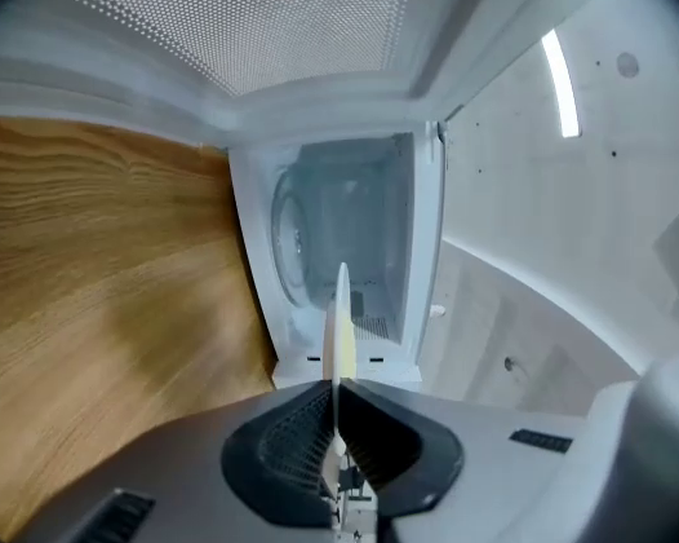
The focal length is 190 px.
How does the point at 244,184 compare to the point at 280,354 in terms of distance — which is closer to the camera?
the point at 244,184

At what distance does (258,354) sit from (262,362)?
2.1 centimetres

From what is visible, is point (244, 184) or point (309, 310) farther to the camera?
point (309, 310)

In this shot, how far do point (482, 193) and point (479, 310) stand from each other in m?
2.48

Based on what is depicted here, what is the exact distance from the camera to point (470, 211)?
3955 millimetres

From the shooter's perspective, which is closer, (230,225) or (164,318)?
(164,318)

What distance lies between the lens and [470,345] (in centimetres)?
376.0

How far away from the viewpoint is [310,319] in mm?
361

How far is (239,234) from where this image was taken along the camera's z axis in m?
0.24

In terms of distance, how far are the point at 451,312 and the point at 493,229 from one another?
2.36 m

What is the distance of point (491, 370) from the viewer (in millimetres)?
3006

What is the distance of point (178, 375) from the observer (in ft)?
0.41

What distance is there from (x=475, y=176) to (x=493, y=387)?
4.34m

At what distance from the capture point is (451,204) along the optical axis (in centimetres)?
474.9

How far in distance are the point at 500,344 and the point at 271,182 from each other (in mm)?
4297

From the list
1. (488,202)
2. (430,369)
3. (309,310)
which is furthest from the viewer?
(430,369)

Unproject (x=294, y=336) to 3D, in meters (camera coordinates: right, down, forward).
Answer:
(-0.075, 0.111, 0.314)

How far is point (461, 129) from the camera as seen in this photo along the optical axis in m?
3.71

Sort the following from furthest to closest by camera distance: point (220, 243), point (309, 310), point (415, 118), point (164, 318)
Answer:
point (309, 310) > point (220, 243) > point (415, 118) > point (164, 318)

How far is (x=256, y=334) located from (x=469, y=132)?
5.50 meters

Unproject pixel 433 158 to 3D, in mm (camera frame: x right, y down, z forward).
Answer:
(93, -113, 170)

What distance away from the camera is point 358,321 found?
0.35 meters

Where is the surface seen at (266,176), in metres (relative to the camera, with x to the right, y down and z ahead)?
(-0.096, -0.128, 0.237)
